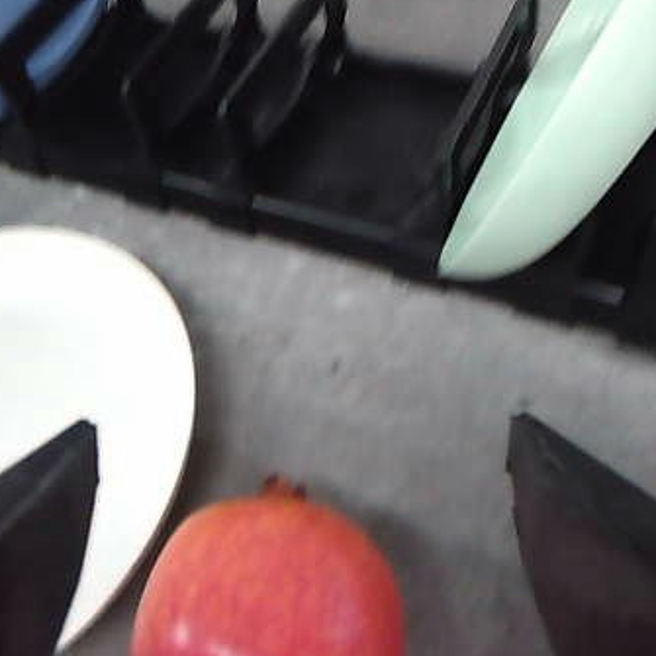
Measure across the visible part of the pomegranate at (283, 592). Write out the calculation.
Real span ~ 7.0 cm
Edges: (145, 592), (398, 592)
Apparent span = 398 - 145 = 253 px
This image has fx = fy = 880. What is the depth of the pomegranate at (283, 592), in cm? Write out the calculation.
Distance = focal length * real span / apparent span = 880 * 7.0 / 253 = 24.3 cm
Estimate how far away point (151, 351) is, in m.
0.356
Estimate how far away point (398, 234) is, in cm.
35.8
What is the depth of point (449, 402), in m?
0.331
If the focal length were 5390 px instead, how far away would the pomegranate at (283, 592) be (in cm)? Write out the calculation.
Distance = focal length * real span / apparent span = 5390 * 7.0 / 253 = 149.1 cm
